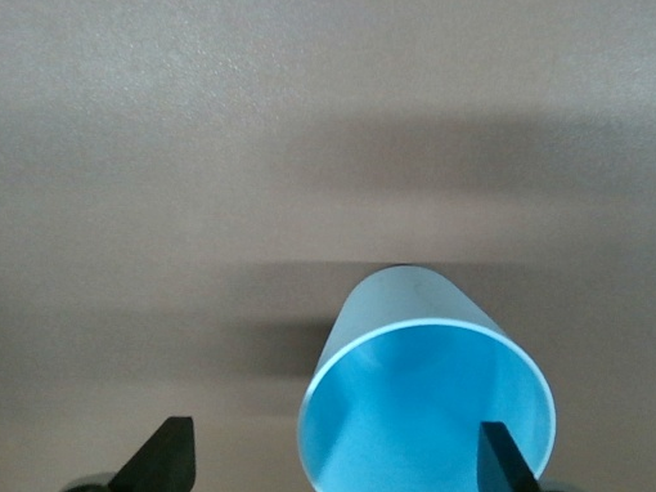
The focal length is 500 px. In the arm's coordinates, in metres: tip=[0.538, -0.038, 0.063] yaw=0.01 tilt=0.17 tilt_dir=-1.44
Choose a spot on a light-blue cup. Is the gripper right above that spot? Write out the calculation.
Light-blue cup: pixel (417, 367)
Where the gripper would land: (338, 422)
Offset right in the picture ≈ 0.035 m
Offset up in the picture ≈ -0.006 m (measured in the arm's xy plane; from this camera angle, the point appears above the landing spot)
Picture right, in the arm's axes = (cos(yaw), sin(yaw)) = (cos(0.01), sin(0.01)) = (1.000, 0.010)
Picture up, in the arm's axes = (-sin(yaw), cos(yaw)) = (-0.010, 1.000)
Move = offset right * picture right + offset up * picture up = 0.035 * (1.000, 0.010) + (-0.006) * (-0.010, 1.000) = (0.035, -0.006) m
New position = tip + move = (0.538, -0.038) + (0.035, -0.006) = (0.573, -0.044) m
Length of the move = sqrt(0.035^2 + (-0.006)^2) = 0.036 m
Lined up (within 0.02 m)? 0.036 >= 0.02, so no
